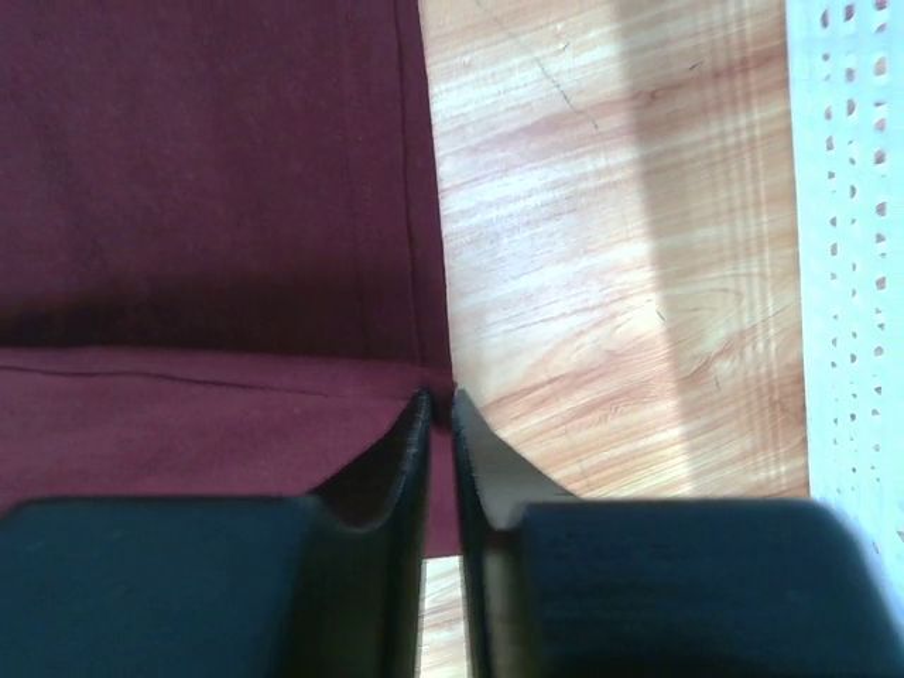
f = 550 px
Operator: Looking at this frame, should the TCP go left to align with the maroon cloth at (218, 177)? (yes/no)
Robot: yes
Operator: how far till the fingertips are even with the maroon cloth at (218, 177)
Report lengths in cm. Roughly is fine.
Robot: Approx. 7 cm.
